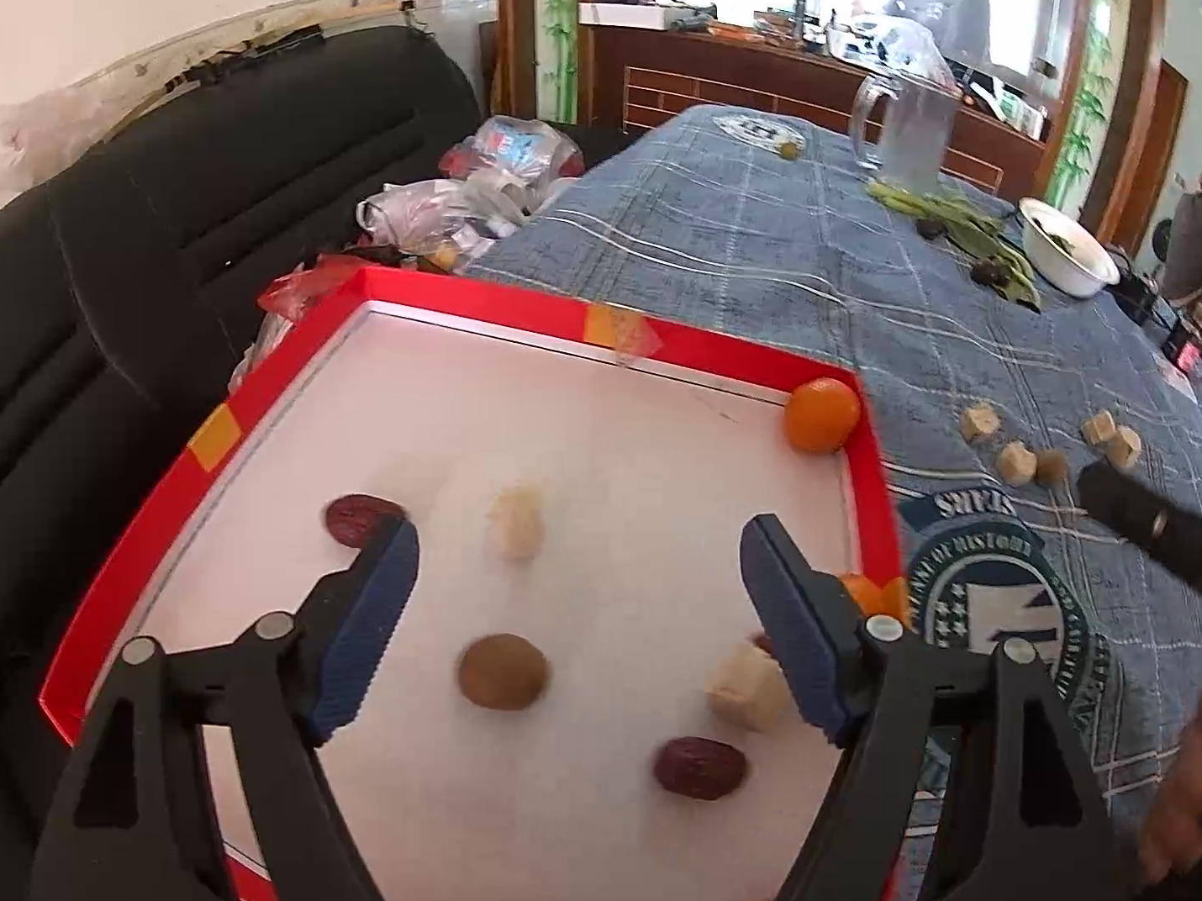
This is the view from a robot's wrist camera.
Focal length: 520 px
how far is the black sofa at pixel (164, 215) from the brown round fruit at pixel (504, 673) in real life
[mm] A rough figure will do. 815 mm
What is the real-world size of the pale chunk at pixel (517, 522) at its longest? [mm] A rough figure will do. 25 mm
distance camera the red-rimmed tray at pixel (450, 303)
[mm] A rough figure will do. 254 mm
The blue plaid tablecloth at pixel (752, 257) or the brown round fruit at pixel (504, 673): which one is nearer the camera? the brown round fruit
